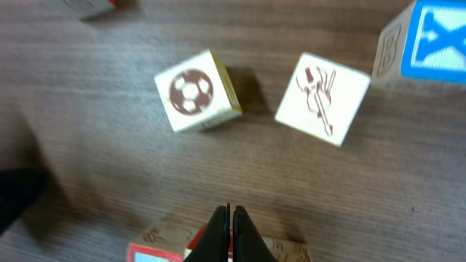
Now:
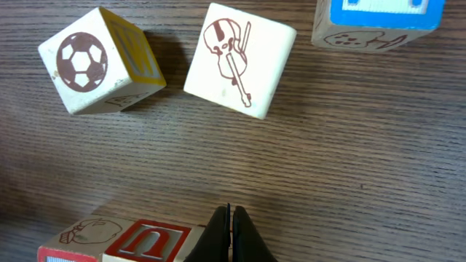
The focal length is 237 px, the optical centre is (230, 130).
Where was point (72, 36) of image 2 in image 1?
[185, 71]
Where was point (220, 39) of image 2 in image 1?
[309, 82]
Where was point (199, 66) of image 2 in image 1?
[290, 101]
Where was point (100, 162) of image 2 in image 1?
[174, 174]
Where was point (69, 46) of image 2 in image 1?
[182, 78]
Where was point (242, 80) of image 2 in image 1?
[326, 114]
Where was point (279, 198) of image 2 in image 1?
[336, 216]
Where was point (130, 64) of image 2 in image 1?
[229, 95]
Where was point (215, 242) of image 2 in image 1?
on the gripper
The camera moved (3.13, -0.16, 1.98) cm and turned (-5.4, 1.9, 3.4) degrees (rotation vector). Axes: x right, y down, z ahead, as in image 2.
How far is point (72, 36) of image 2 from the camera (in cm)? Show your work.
Match in image 1: (185, 71)
Lens distortion: small
With the camera's turn undone = (185, 71) rotated by (5.4, -1.9, -3.4) degrees = (171, 49)
Disparity in x = 171 - 72 = 99 px
Pixels from centre = 171 - 230 = -59 px
Depth = (focal length * move right - pixels from centre * move ahead) / disparity = (237 * 3.13 - (-59) * 1.98) / 99 = (741.81 - (-116.82)) / 99 = 858.63 / 99 = 8.7 cm
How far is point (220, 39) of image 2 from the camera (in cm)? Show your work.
Match in image 1: (309, 82)
Lens distortion: small
With the camera's turn undone = (309, 82) rotated by (5.4, -1.9, -3.4) degrees = (299, 54)
Disparity in x = 299 - 220 = 79 px
Pixels from centre = 299 - 230 = 69 px
Depth = (focal length * move right - pixels from centre * move ahead) / disparity = (237 * 3.13 - 69 * 1.98) / 79 = (741.81 - 136.62) / 79 = 605.19 / 79 = 7.7 cm
